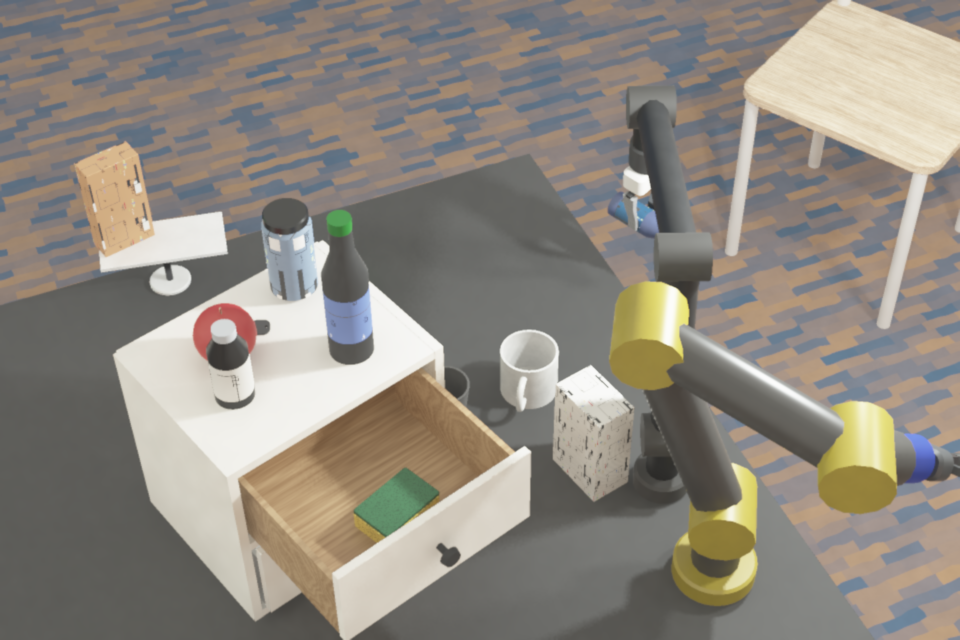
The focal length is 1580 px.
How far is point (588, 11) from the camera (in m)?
4.230
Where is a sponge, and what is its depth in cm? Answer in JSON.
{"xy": [395, 505], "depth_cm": 204.7}
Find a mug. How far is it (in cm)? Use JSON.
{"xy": [529, 369], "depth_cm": 248.0}
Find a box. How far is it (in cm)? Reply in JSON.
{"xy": [592, 432], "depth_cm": 220.5}
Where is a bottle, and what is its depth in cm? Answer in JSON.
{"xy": [230, 366], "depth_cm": 195.9}
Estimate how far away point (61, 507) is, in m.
2.303
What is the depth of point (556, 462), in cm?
235.2
